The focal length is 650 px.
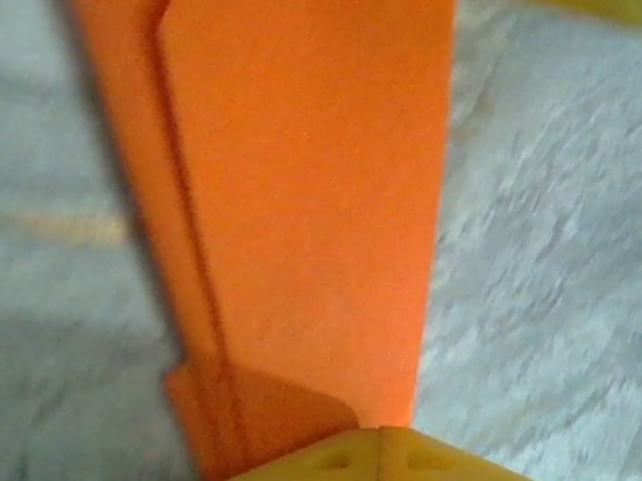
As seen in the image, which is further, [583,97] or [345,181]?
[583,97]

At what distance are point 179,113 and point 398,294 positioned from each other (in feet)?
0.140

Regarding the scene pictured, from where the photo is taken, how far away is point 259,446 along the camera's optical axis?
0.081m

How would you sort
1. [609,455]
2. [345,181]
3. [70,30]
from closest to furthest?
[70,30], [345,181], [609,455]

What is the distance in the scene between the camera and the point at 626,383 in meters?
0.155

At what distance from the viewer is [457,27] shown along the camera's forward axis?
96 mm

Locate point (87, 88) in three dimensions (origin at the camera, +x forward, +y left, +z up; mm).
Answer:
(64, 23, 15)

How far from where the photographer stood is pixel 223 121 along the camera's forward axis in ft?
0.231

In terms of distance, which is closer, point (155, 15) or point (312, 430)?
point (155, 15)

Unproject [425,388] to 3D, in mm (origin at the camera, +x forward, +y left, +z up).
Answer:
(105, -17, -24)

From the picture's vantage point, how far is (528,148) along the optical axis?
113 mm

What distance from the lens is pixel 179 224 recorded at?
0.071 meters

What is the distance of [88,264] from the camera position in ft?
0.221

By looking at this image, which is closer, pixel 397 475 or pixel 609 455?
pixel 397 475

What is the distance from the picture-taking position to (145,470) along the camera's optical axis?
0.247ft

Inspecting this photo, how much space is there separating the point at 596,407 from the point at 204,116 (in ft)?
0.395

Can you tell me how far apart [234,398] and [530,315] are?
0.066 metres

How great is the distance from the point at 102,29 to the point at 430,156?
49 millimetres

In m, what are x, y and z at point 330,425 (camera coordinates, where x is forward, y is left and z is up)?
(0.089, -0.001, -0.025)

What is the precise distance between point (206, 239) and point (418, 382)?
4.8cm

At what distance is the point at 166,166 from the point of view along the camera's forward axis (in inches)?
2.70

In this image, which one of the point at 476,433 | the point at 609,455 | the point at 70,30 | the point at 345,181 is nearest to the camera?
the point at 70,30
